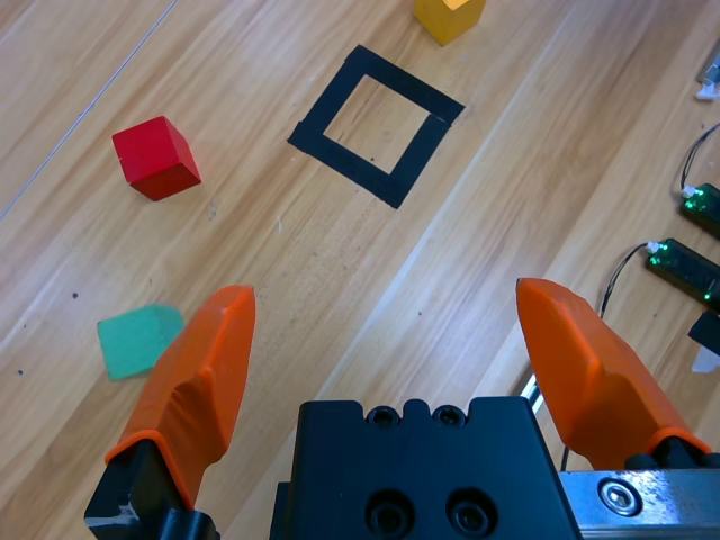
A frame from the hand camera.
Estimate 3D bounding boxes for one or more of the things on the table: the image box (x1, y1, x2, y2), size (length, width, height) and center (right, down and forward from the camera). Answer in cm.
green cube: [98, 305, 184, 380], [4.6, 4.0, 4.1], [-14.5, 5.0, 30.3] cm
red cube: [112, 116, 201, 200], [4.5, 4.3, 4.1], [-14.5, -7.9, 32.6] cm

